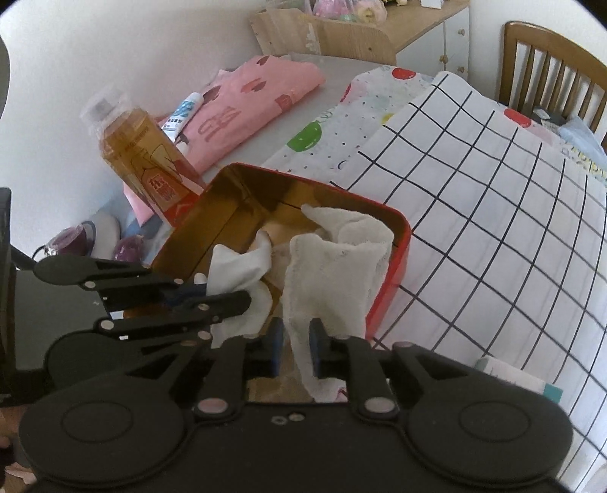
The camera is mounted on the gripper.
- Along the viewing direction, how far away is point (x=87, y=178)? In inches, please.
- 17.1 in.
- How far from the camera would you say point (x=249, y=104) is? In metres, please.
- 0.373 m.
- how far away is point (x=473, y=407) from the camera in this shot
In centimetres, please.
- 4.9 cm.
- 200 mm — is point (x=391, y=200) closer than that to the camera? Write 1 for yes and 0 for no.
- 0
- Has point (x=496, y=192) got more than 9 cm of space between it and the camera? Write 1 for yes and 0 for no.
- 1
